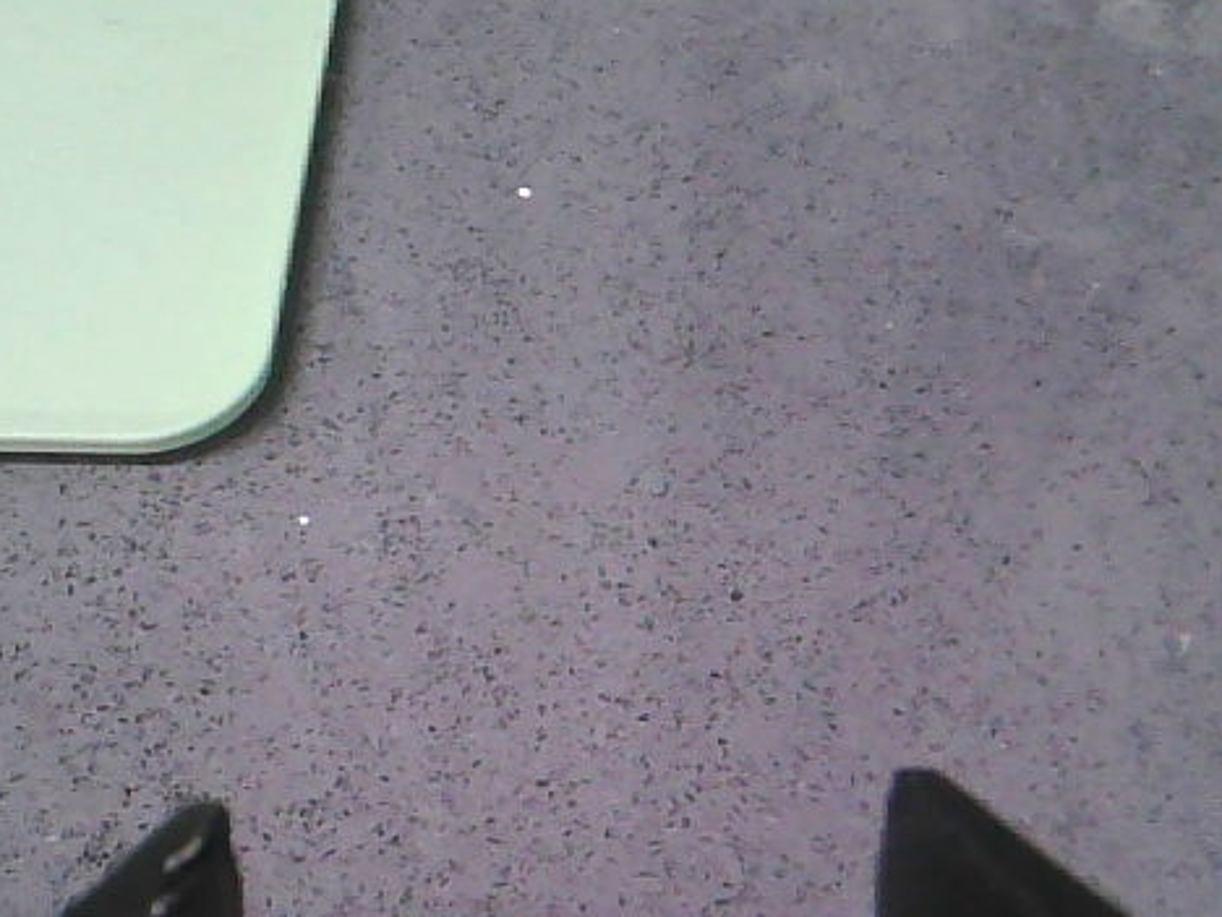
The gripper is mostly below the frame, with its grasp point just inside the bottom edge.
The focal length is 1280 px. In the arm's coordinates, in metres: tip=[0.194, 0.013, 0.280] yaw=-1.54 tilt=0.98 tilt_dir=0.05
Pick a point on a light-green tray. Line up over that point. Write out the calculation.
Light-green tray: pixel (14, 155)
Going straight down, the gripper lands: below the image
Offset right in the image ≈ -0.187 m
Offset up in the image ≈ 0.310 m
Image right, in the arm's axes = (cos(yaw), sin(yaw)) = (cos(-1.54), sin(-1.54)) = (0.031, -1.000)
Image up, in the arm's axes = (-sin(yaw), cos(yaw)) = (1.000, 0.031)
Move = offset right × image right + offset up × image up = -0.187 × (0.031, -1.000) + 0.310 × (1.000, 0.031) = (0.304, 0.197) m
New position = tip + move = (0.194, 0.013) + (0.304, 0.197) = (0.498, 0.210) m
Length of the move = √(0.304² + 0.197²) = 0.362 m
Already lined up (within 0.02 m)? 0.362 ≥ 0.02, so no
